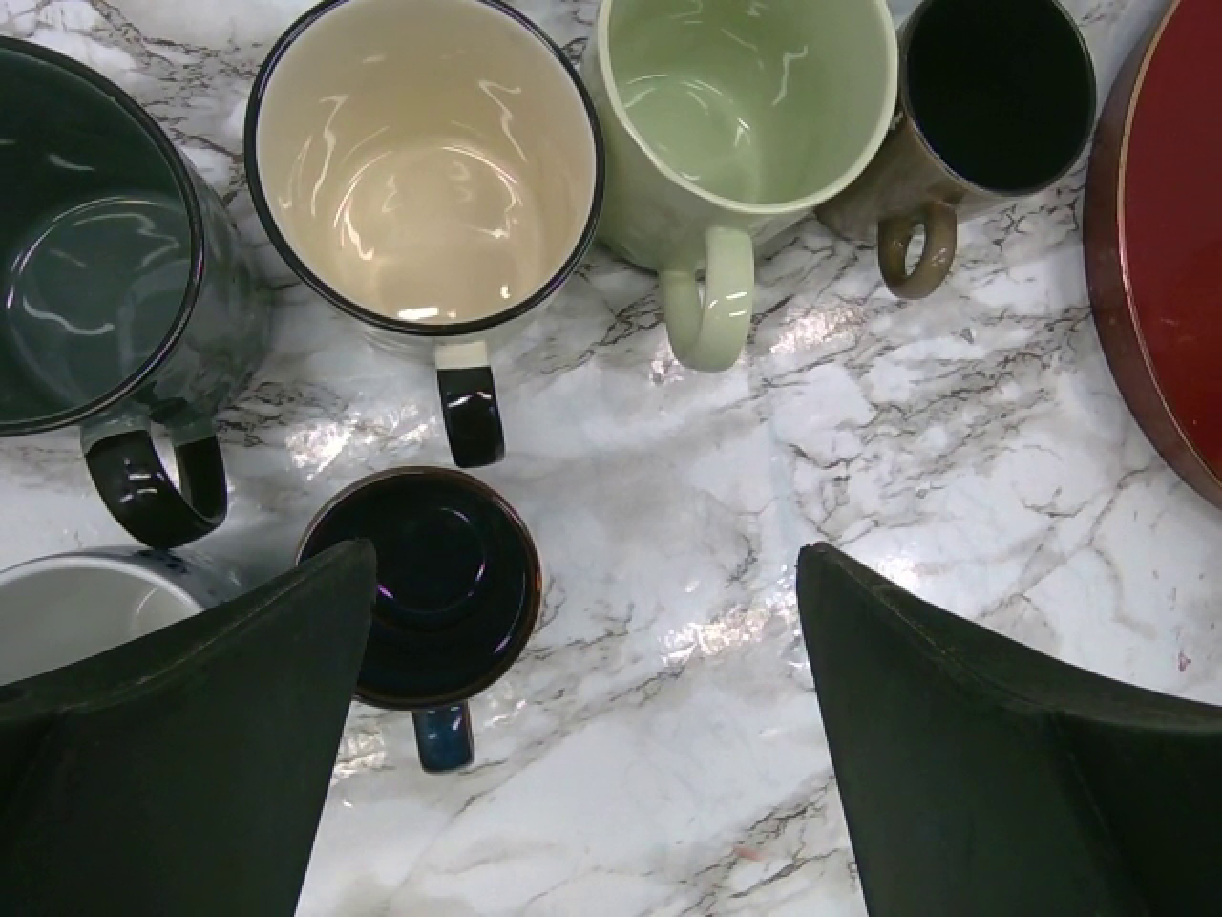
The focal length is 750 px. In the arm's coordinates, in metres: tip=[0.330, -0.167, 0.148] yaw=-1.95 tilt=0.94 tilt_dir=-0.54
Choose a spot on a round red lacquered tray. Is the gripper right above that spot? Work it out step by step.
Round red lacquered tray: at (1152, 228)
Going straight down, the gripper lands at: (526, 534)
Offset right in the image ≈ 0.276 m
Offset up in the image ≈ 0.132 m
Image right, in the arm's axes = (cos(yaw), sin(yaw)) = (cos(-1.95), sin(-1.95)) = (-0.370, -0.929)
Image up, in the arm's axes = (-sin(yaw), cos(yaw)) = (0.929, -0.370)
Move = offset right · image right + offset up · image up = 0.276 · (-0.370, -0.929) + 0.132 · (0.929, -0.370) = (0.021, -0.305) m
New position = tip + move = (0.330, -0.167) + (0.021, -0.305) = (0.351, -0.472) m
Distance to move = √(0.021² + (-0.305)²) = 0.306 m
Lined up (within 0.02 m)? 0.306 ≥ 0.02, so no
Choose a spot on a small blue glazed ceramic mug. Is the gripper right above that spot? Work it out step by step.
Small blue glazed ceramic mug: at (461, 574)
Going straight down, the gripper lands at: (526, 534)
Offset right in the image ≈ -0.024 m
Offset up in the image ≈ -0.013 m
Image right, in the arm's axes = (cos(yaw), sin(yaw)) = (cos(-1.95), sin(-1.95)) = (-0.370, -0.929)
Image up, in the arm's axes = (-sin(yaw), cos(yaw)) = (0.929, -0.370)
Move = offset right · image right + offset up · image up = -0.024 · (-0.370, -0.929) + (-0.013) · (0.929, -0.370) = (-0.003, 0.027) m
New position = tip + move = (0.330, -0.167) + (-0.003, 0.027) = (0.327, -0.140) m
Distance to move = √((-0.003)² + 0.027²) = 0.027 m
Lined up (within 0.02 m)? 0.027 ≥ 0.02, so no
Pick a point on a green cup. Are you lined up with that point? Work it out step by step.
Green cup: at (745, 113)
Going straight down, the gripper lands at: (526, 534)
Offset right in the image ≈ 0.082 m
Offset up in the image ≈ 0.161 m
Image right, in the arm's axes = (cos(yaw), sin(yaw)) = (cos(-1.95), sin(-1.95)) = (-0.370, -0.929)
Image up, in the arm's axes = (-sin(yaw), cos(yaw)) = (0.929, -0.370)
Move = offset right · image right + offset up · image up = 0.082 · (-0.370, -0.929) + 0.161 · (0.929, -0.370) = (0.119, -0.136) m
New position = tip + move = (0.330, -0.167) + (0.119, -0.136) = (0.449, -0.303) m
Distance to move = √(0.119² + (-0.136)²) = 0.181 m
Lined up (within 0.02 m)? 0.181 ≥ 0.02, so no
